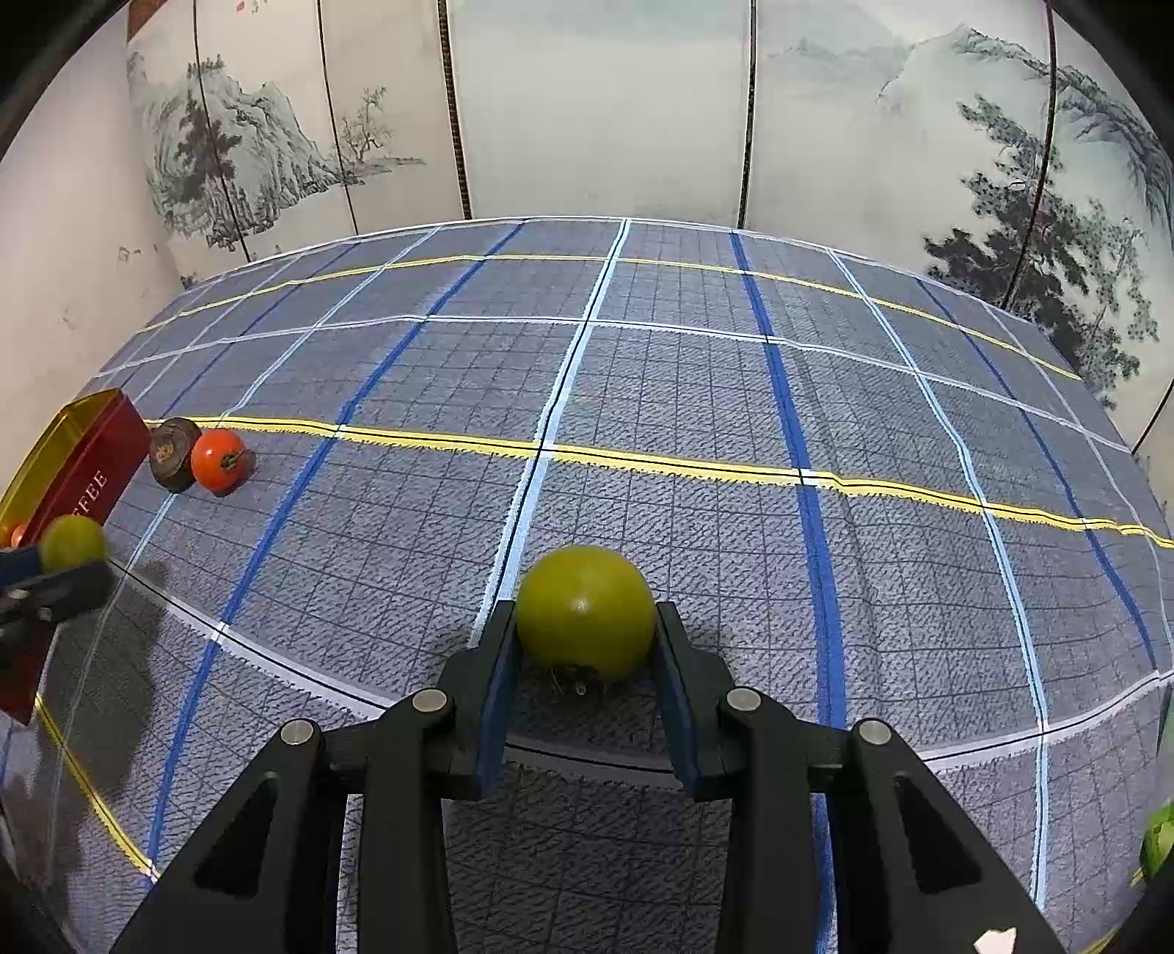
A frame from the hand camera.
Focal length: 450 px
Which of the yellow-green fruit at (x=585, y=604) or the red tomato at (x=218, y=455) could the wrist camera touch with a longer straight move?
the red tomato

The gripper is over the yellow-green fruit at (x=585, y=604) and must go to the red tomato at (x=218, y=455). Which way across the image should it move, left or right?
left

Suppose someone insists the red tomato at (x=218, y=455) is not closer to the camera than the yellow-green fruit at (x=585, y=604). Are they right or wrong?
right

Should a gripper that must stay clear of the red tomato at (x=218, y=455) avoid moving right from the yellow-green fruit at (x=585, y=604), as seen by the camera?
no

